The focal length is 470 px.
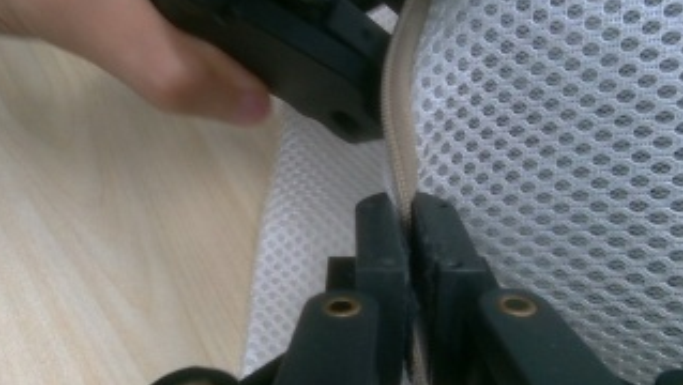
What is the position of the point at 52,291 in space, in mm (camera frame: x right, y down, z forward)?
(-105, 36, 171)

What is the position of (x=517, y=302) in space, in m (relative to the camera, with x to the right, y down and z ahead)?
(0.027, 0.017, 0.070)

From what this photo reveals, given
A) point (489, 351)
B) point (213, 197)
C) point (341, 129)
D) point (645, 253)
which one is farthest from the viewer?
point (213, 197)

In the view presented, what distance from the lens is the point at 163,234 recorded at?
0.177m

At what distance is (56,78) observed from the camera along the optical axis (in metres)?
0.200

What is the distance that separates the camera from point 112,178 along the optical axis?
0.185 meters

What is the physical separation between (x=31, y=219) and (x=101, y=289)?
41 millimetres

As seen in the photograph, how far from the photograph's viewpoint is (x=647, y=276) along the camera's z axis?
0.086m

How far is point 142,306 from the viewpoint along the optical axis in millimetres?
169

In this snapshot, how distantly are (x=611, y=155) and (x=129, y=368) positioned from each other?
16.1cm

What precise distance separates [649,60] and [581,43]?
12 mm

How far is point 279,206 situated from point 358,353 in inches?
4.64

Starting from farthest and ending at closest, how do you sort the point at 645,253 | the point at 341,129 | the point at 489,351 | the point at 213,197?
the point at 213,197
the point at 341,129
the point at 645,253
the point at 489,351

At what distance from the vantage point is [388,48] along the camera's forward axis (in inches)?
3.96

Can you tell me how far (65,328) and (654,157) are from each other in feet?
0.604

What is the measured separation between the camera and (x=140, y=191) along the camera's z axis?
18.3cm

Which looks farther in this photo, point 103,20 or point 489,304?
point 103,20

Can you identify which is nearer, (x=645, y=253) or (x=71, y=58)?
(x=645, y=253)

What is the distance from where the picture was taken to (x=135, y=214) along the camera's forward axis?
18.0cm

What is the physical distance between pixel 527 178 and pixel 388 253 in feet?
0.115

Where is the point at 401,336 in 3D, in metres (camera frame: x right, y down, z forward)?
(0.010, 0.024, 0.078)

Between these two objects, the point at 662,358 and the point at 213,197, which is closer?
the point at 662,358

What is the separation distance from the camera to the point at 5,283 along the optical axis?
0.563ft
